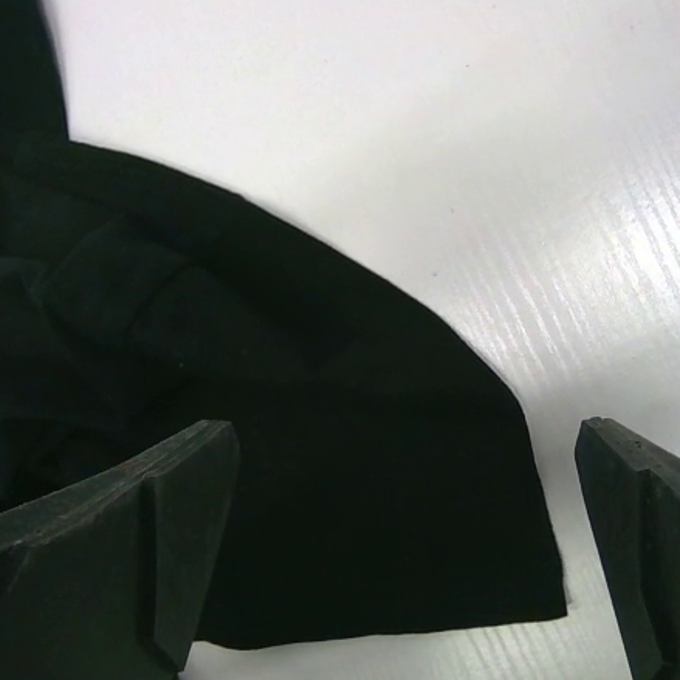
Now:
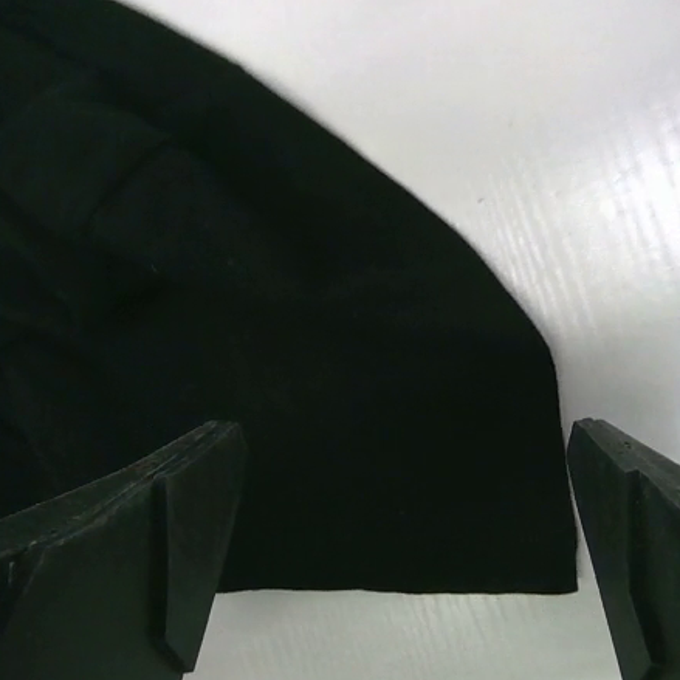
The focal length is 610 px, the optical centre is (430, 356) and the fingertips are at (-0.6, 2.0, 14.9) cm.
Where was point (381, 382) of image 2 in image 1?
[376, 446]
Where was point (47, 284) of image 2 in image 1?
[88, 389]
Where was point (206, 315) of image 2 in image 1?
[225, 401]
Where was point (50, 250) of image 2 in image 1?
[90, 360]
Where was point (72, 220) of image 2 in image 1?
[113, 333]
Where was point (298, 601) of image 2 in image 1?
[323, 652]
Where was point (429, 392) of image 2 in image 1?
[419, 451]
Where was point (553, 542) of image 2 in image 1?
[542, 575]
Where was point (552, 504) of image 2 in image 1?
[537, 542]
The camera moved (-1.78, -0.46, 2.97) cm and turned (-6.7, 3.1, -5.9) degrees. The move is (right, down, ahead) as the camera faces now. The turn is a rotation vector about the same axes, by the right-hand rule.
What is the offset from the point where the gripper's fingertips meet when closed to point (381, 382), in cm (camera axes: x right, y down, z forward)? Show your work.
In image 1: (376, 446)
Lens distortion: small
Without the rotation = (376, 446) rotated by (6.7, -3.1, 5.9) degrees = (338, 367)
Parallax in x = 338 - 381 = -43 px
Pixels from centre = 338 - 430 = -92 px
Depth = (focal length * move right - pixels from centre * move ahead) / parallax = (610 * (-1.78) - (-92) * 2.97) / (-43) = (-1085.8 - (-273.24)) / (-43) = -812.56 / (-43) = 18.9 cm
Right of the camera = (x - centre x) * depth / focal length = (381 - 430) * 18.9 / 610 = -1.5 cm
Down from the camera = (y - centre y) * depth / focal length = (382 - 356) * 18.9 / 610 = 0.8 cm
Offset = (right, down, depth) - fingertips = (-1.5, 0.8, 18.9) - (-0.6, 2.0, 14.9) = (-0.9, -1.2, 4.0) cm
Would closing now pinch that exact spot? no
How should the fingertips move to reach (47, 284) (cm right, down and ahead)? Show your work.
In image 1: (88, 389)
Lens distortion: small
Without the rotation = (88, 389) rotated by (6.7, -3.1, 5.9) degrees = (44, 279)
Parallax in y = 279 - 284 = -5 px, too small to triangulate
Depth by eye ~ 21.2 cm
Right of the camera ~ -13.5 cm
Down from the camera ~ -2.5 cm
Offset = (right, down, depth) - fingertips = (-13.5, -2.5, 21.2) - (-0.6, 2.0, 14.9) = (-12.9, -4.5, 6.3) cm
Would closing now pinch that exact spot? no
